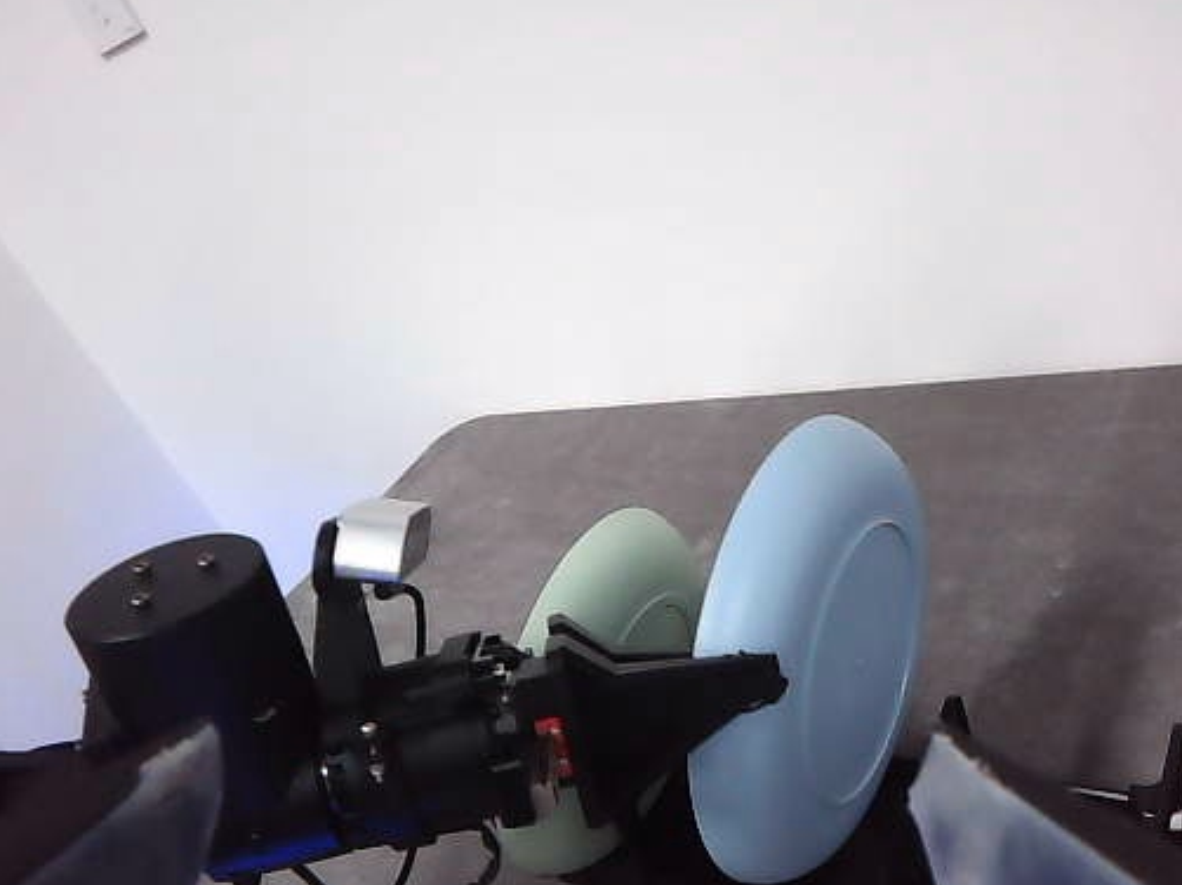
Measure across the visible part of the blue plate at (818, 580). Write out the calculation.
True size ≈ 19.1 cm
Edge pixels: (780, 880), (831, 417)
Size in pixels = √((831 − 780)² + (880 − 417)²) = 466 px
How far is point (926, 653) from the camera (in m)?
0.64
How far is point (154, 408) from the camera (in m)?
1.53
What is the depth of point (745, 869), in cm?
42.5
